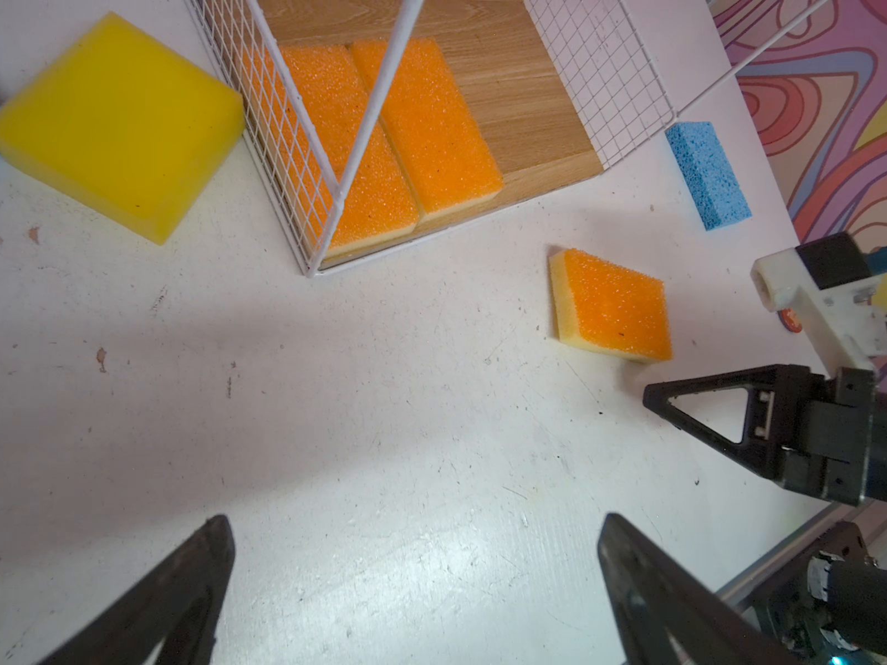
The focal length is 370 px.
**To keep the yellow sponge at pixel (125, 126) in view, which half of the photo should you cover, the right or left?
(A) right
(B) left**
A

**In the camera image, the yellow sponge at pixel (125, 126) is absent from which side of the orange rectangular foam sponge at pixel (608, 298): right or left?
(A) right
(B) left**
A

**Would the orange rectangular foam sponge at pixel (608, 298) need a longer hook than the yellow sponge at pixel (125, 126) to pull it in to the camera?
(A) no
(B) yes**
B

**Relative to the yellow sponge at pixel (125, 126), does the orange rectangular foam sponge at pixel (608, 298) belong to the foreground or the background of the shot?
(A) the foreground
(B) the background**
B

